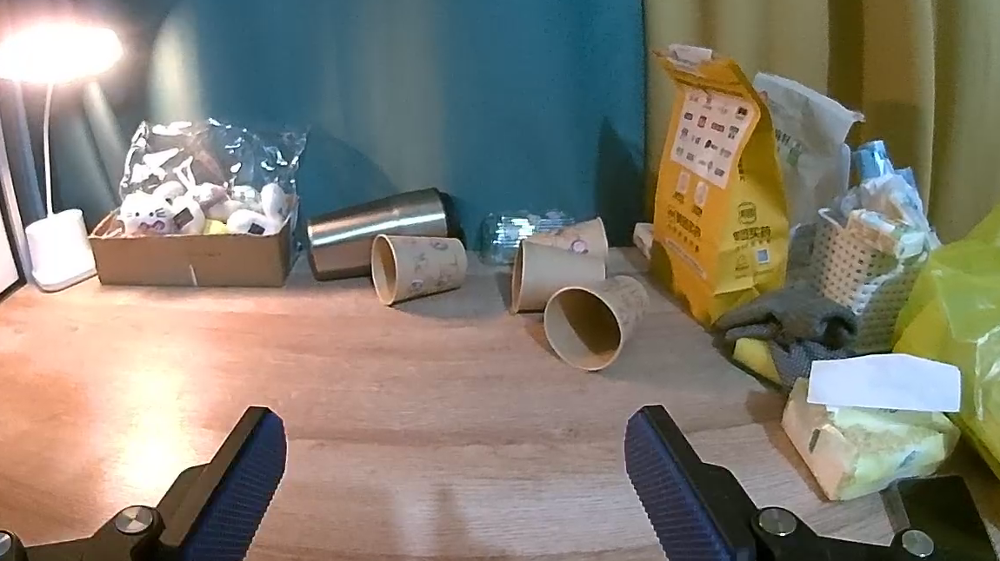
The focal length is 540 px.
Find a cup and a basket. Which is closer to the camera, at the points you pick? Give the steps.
Cup: at (590, 323), depth ≈ 46.7 cm
Basket: at (851, 273), depth ≈ 38.9 cm
Comparison: 38.9 < 46.7
Closer to the camera: basket
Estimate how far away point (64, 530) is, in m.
0.246
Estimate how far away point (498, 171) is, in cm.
64.2
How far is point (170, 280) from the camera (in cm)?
56.2
